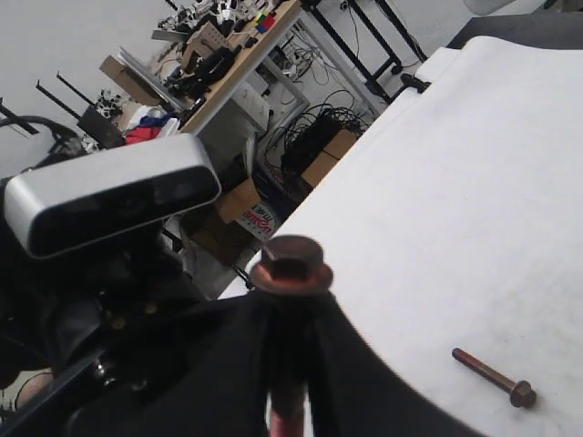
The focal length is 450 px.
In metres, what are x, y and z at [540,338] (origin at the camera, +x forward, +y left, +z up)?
(0.354, -0.194, -0.109)

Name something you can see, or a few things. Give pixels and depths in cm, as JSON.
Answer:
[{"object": "cluttered wooden workbench", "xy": [241, 64], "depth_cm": 168.2}]

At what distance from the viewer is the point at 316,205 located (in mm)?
708

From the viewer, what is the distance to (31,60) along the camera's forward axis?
3565 mm

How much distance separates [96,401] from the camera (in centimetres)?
14.8

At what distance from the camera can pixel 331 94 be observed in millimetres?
2703

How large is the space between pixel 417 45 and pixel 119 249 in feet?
7.063

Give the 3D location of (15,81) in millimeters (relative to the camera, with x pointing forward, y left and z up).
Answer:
(3571, 2196, 934)

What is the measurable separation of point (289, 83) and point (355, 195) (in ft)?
8.025

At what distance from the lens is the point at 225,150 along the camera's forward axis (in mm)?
2696

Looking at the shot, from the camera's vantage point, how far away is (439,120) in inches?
24.29

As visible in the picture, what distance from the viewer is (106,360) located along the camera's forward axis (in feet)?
0.531

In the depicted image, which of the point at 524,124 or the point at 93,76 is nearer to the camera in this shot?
the point at 524,124

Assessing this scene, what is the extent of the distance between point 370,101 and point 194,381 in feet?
6.679

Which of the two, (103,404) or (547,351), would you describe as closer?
(103,404)

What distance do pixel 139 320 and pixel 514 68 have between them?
1.866ft

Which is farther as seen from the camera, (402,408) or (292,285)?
(292,285)

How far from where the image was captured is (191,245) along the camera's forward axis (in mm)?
2521
